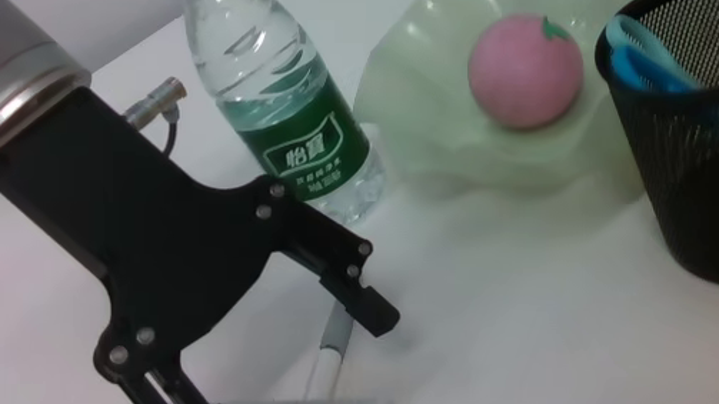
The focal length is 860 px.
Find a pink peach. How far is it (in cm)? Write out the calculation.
Position in the image: (525, 70)
Opposite edges: (525, 14), (525, 130)
Span in pixels = 130 - 14 = 116 px
Actual span ≈ 6.5 cm
Depth = focal length × actual span / span in pixels = 860 × 6.5 / 116 = 48.2 cm
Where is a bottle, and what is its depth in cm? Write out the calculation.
Position in the image: (273, 89)
Opposite edges: (219, 109), (315, 45)
Span in pixels = √((315 - 219)² + (109 - 45)²) = 115 px
Actual span ≈ 5.9 cm
Depth = focal length × actual span / span in pixels = 860 × 5.9 / 115 = 44.1 cm
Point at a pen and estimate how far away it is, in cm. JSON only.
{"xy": [332, 357], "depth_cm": 39.8}
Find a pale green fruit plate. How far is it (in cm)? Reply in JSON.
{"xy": [430, 30], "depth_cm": 54.1}
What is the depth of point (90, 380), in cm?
46.6
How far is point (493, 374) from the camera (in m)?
0.366
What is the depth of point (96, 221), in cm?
29.7
